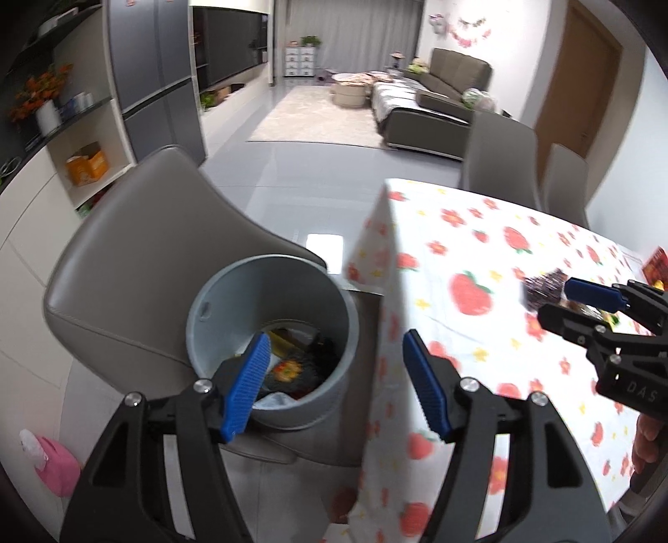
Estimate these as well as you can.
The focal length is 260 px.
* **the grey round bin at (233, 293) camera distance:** 15.4 inches
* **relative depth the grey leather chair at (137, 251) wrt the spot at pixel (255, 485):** -14.6 inches
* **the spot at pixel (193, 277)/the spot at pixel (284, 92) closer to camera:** the spot at pixel (193, 277)
